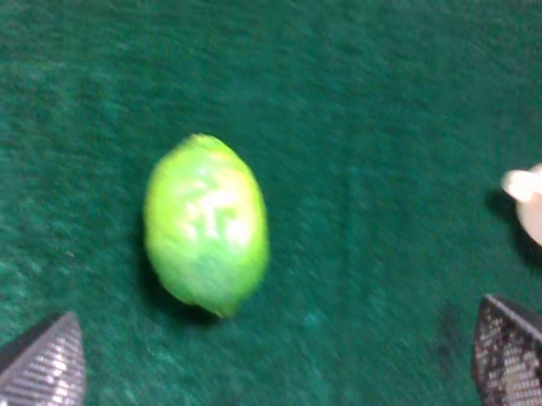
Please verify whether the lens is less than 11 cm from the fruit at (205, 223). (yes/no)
No.
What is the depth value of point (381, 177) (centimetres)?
31.5
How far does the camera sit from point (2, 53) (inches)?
10.8
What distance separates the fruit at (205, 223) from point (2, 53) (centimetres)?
15.0
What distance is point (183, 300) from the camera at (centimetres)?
23.9
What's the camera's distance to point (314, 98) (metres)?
0.309
